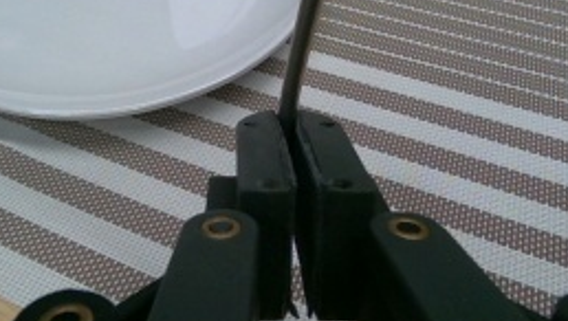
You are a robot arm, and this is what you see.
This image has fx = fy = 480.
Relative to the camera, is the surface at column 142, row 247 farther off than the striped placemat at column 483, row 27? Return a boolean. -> False
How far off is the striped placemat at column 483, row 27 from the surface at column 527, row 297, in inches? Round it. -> Approx. 5 in
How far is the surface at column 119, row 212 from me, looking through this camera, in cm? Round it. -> Approx. 17 cm
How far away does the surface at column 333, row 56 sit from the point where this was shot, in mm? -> Approx. 221 mm
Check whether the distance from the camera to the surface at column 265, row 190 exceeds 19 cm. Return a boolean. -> False
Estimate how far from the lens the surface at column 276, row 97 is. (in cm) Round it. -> Approx. 20 cm
